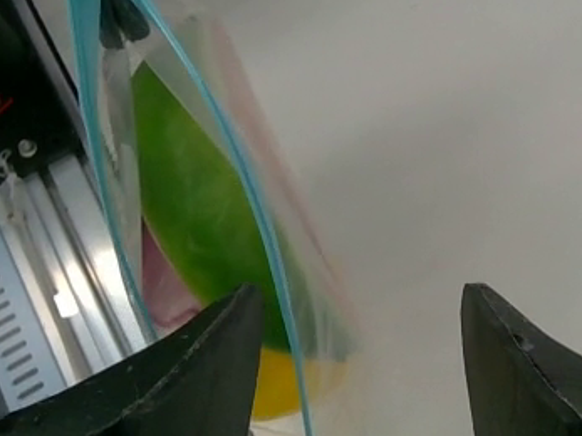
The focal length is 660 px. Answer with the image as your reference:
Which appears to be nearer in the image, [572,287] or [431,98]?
[572,287]

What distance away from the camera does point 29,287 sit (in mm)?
497

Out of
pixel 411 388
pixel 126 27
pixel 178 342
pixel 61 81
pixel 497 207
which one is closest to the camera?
pixel 178 342

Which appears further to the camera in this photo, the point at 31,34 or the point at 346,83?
the point at 31,34

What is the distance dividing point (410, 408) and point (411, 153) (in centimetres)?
18.6

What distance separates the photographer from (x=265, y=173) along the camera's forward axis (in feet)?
1.565

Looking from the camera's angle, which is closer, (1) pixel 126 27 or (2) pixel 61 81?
(1) pixel 126 27

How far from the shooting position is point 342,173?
495mm

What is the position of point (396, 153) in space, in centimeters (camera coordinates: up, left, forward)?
(4.9, -8.1, 49.5)

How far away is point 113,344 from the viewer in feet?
1.554

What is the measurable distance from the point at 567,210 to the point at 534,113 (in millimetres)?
83

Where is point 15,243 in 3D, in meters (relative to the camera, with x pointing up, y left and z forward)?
(-0.019, 0.200, 0.510)

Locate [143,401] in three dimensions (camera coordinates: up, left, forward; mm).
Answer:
(-23, 18, 85)

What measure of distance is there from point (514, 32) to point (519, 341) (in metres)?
0.473

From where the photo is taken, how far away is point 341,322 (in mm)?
454

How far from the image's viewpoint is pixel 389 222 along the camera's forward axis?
18.77 inches

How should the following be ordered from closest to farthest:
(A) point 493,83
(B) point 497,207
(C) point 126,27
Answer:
(C) point 126,27, (B) point 497,207, (A) point 493,83

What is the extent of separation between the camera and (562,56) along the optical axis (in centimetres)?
50.5

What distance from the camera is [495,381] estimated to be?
4.26 inches

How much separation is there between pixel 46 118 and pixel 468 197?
0.331m

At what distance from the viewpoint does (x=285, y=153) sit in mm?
507

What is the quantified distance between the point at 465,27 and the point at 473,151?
0.373ft

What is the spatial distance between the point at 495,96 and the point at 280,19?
0.189 m
